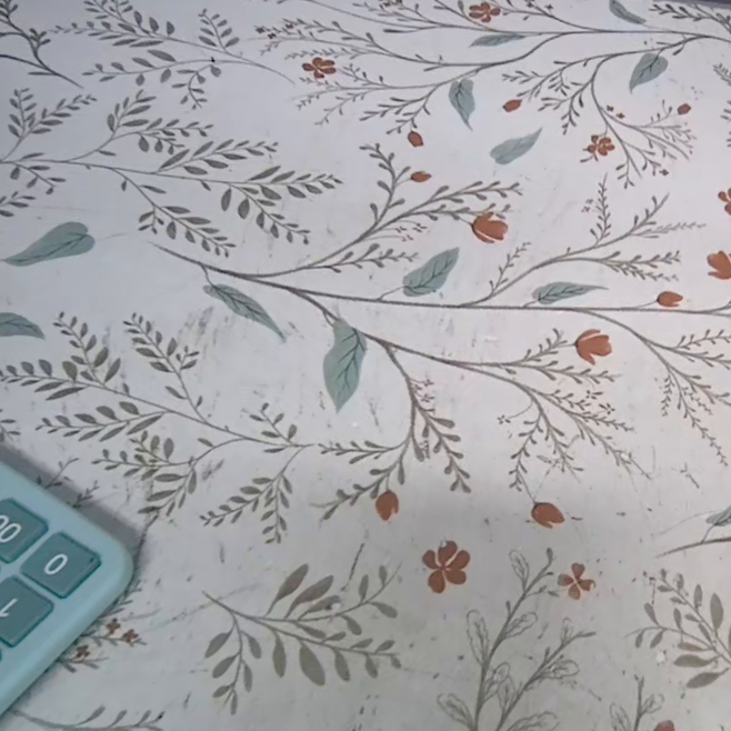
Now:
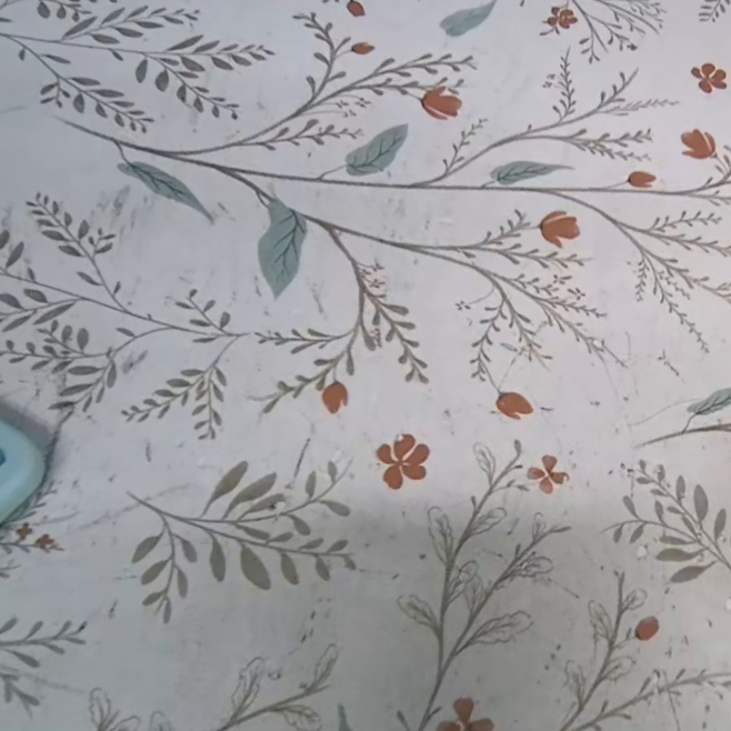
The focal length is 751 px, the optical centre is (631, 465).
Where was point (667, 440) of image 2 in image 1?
[686, 550]
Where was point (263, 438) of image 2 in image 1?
[323, 542]
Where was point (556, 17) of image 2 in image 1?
[595, 144]
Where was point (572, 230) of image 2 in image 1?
[605, 348]
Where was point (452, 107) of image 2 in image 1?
[499, 231]
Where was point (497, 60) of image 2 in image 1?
[540, 186]
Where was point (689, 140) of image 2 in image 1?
[714, 261]
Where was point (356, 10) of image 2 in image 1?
[415, 141]
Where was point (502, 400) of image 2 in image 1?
[537, 509]
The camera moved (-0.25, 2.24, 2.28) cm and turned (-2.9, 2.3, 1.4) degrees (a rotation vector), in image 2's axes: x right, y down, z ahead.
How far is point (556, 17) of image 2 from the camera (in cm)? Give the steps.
In image 1: (595, 144)
Lens distortion: small, but non-square pixels can throw off triangulation
Depth by eye ≈ 33.2 cm
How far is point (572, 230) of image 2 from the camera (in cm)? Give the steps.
In image 1: (605, 348)
Lens distortion: small, but non-square pixels can throw off triangulation
Depth by eye ≈ 28.3 cm
